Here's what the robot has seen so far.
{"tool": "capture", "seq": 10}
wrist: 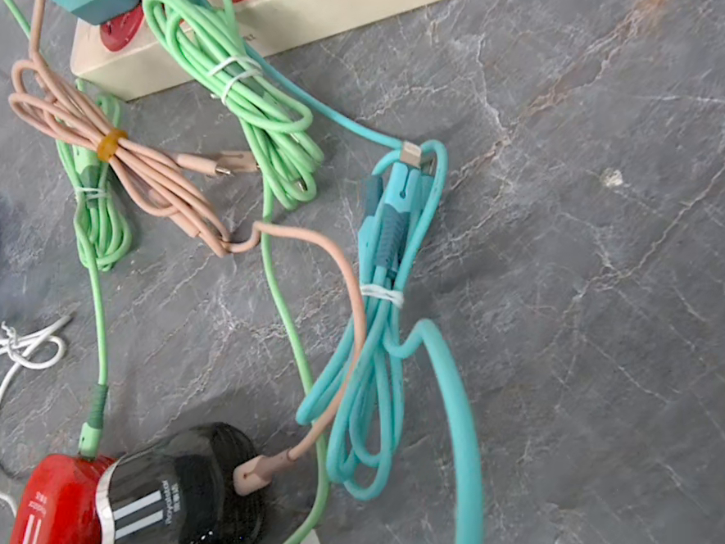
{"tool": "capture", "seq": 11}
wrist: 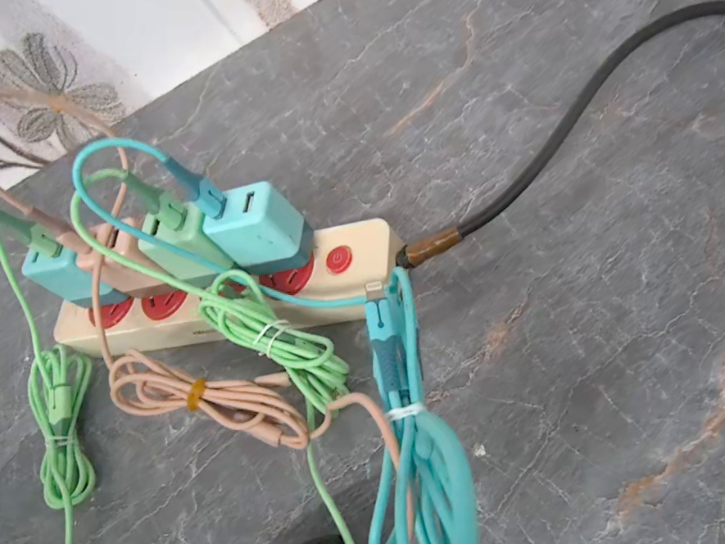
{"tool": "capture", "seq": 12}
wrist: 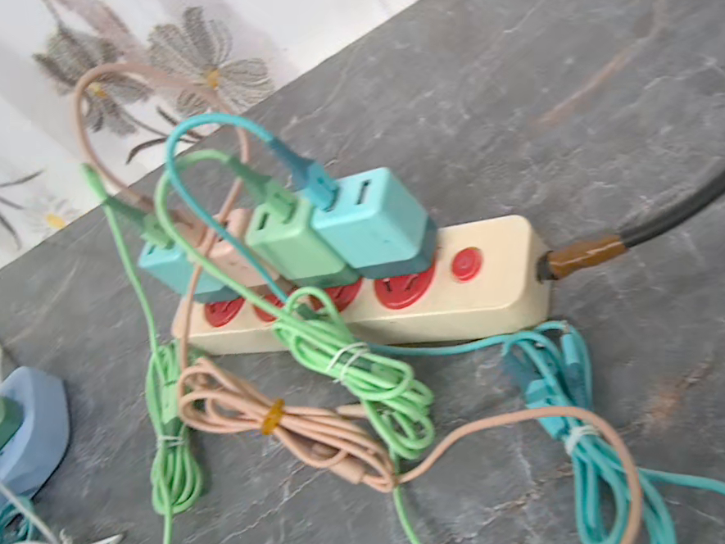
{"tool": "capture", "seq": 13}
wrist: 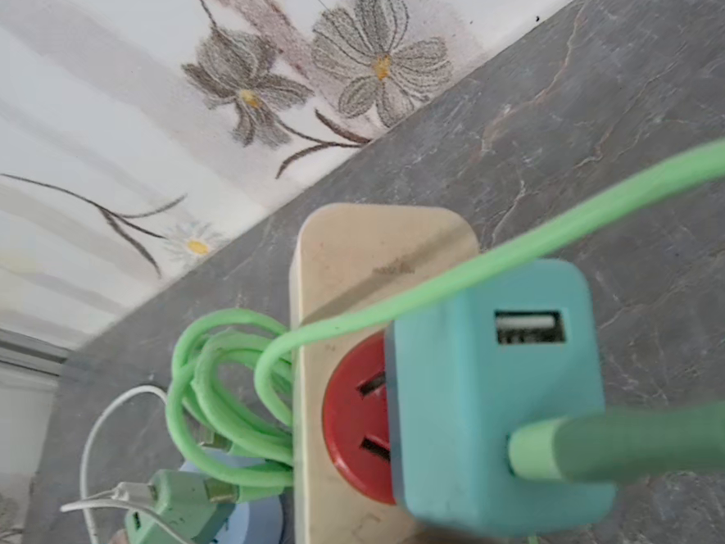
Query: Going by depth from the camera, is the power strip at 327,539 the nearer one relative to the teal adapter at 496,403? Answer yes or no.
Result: No.
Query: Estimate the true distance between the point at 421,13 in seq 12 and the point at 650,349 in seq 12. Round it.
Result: 0.31 m.
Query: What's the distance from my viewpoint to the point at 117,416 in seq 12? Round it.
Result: 0.43 m.
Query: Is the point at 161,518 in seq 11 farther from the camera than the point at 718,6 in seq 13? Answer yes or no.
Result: Yes.
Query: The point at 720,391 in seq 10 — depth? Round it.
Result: 0.14 m.
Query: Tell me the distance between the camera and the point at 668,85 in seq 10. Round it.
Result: 0.16 m.
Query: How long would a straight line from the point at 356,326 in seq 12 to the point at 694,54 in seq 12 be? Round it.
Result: 0.21 m.
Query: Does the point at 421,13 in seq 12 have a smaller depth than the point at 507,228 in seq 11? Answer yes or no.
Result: No.
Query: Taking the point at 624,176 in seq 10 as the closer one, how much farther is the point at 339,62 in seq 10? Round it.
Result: 0.09 m.
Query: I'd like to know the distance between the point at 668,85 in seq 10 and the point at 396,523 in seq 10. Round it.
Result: 0.16 m.
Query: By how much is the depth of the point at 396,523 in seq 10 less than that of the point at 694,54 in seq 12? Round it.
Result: 0.08 m.
